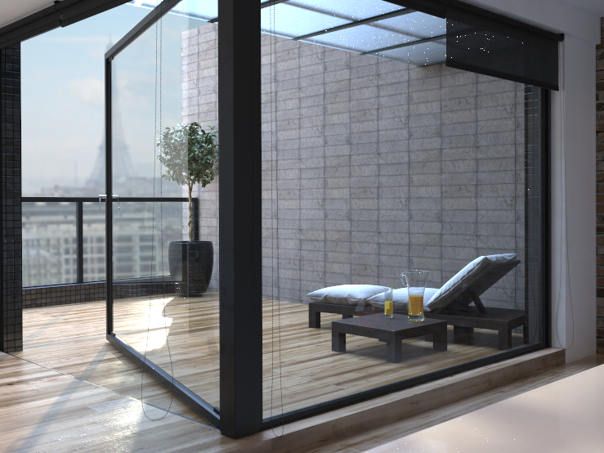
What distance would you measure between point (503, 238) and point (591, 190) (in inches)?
38.1

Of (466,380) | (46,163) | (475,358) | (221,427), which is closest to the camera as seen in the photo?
(221,427)

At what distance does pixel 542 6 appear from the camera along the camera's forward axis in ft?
14.3

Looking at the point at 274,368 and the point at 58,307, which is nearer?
the point at 274,368

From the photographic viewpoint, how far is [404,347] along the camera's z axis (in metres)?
3.76

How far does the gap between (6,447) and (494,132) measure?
306cm

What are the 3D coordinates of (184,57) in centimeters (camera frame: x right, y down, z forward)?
(-58, -83, 358)

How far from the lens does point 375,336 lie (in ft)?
11.8

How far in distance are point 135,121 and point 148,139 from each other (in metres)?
0.34

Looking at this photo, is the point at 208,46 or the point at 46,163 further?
the point at 46,163

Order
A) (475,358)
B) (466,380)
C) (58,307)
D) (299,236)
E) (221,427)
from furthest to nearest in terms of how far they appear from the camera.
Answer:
(58,307)
(475,358)
(466,380)
(299,236)
(221,427)

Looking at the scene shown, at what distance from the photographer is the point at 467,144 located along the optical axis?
4.13 meters

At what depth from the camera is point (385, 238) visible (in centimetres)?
364

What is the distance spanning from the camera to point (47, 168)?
41.1 meters

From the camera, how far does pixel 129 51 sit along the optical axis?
182 inches

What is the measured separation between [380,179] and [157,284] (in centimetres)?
141

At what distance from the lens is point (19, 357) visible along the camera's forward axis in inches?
181

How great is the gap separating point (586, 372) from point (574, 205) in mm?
3978

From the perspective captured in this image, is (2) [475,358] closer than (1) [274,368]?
No

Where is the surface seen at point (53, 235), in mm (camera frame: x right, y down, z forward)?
(-2470, 92, 7308)

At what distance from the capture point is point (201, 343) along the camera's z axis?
341 centimetres

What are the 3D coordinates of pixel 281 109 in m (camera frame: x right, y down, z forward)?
(-0.09, -0.51, 3.15)

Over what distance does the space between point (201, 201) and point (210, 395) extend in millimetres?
881
